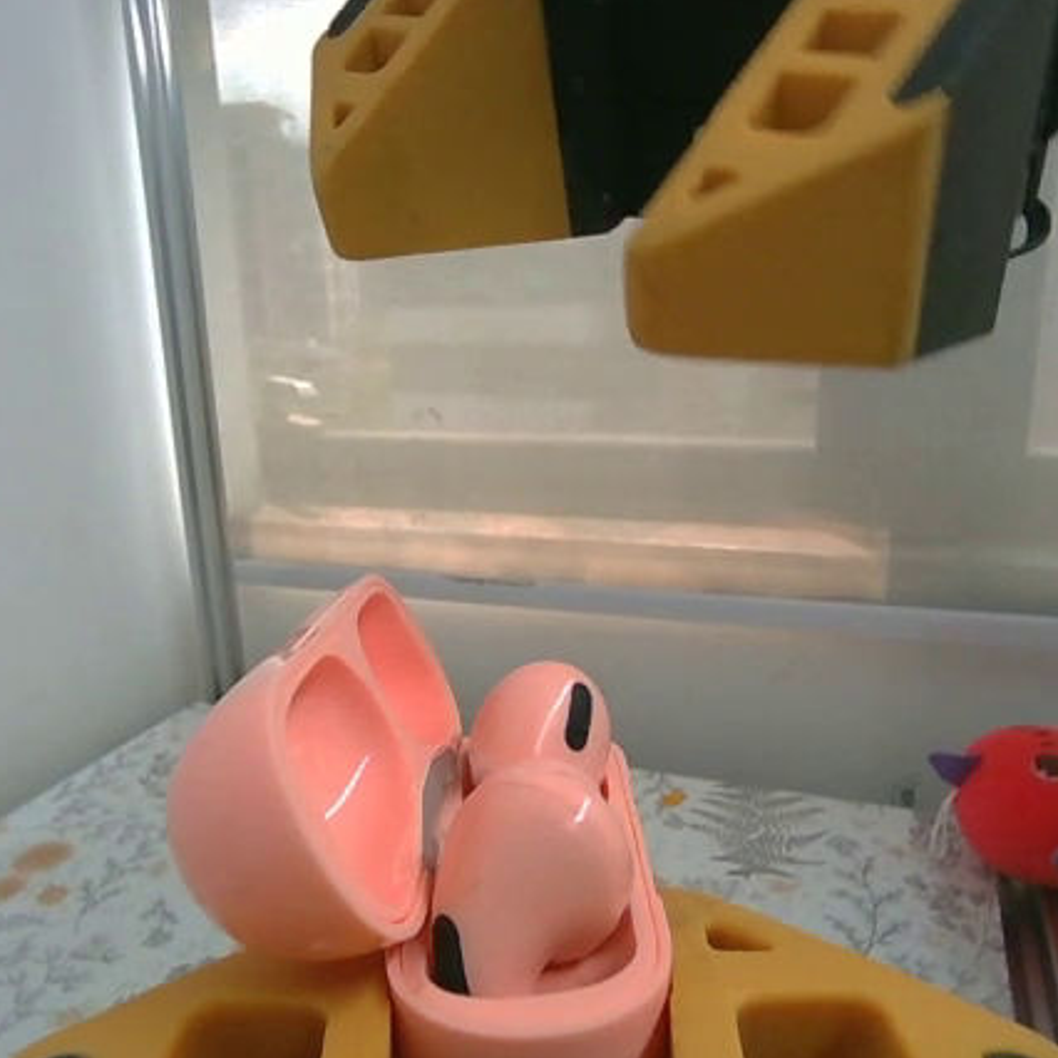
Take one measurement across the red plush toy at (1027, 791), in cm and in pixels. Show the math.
Physical size: about 9.4 cm
Endpoints: (1003, 872), (1047, 729)
Size in pixels = sqrt((1047 - 1003)^2 + (872 - 729)^2) = 150 px
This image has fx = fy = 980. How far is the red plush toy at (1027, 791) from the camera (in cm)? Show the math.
Distance = focal length * physical size / size in pixels = 980 * 9.4 / 150 = 61.4 cm
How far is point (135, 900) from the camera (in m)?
0.640
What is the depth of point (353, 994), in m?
0.074
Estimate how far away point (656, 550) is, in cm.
85.2
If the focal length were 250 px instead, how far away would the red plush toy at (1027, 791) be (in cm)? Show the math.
Distance = focal length * physical size / size in pixels = 250 * 9.4 / 150 = 15.7 cm
